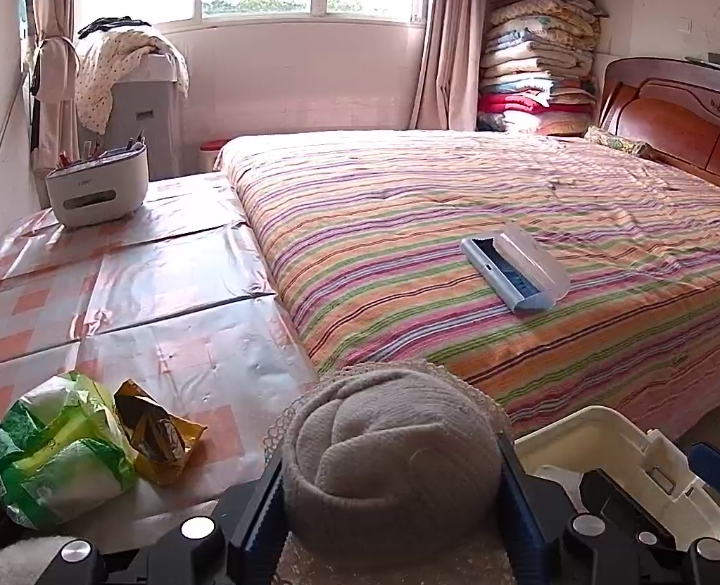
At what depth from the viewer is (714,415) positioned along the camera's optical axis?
84.7 centimetres

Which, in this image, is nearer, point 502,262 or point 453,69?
point 502,262

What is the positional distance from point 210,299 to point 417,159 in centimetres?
77.5

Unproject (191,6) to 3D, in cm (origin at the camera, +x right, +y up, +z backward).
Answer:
(-102.9, 172.0, -202.4)

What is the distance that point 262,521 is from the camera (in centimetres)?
8.0

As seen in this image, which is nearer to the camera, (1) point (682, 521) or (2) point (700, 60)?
(1) point (682, 521)

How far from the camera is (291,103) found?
100.66 inches

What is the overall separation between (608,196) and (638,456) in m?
0.863

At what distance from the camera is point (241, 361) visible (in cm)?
36.9

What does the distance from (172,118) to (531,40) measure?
2.009 metres

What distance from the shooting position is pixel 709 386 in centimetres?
64.2

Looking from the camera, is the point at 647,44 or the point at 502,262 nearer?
the point at 502,262

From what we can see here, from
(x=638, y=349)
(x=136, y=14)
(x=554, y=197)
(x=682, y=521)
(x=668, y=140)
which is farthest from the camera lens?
(x=136, y=14)

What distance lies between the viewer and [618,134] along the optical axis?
77.84 inches

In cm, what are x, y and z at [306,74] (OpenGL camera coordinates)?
(-35.9, 139.8, -250.4)

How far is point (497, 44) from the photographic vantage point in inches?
94.17

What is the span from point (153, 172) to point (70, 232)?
1390 millimetres

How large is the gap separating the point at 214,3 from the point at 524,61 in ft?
6.207

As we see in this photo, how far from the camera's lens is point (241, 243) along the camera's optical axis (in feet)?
1.949

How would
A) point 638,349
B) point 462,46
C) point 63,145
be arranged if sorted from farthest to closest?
point 462,46, point 63,145, point 638,349

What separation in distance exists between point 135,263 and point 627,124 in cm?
242.5

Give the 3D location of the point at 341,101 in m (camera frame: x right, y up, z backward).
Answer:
(-0.137, 1.263, -2.663)

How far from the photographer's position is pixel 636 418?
0.519 m
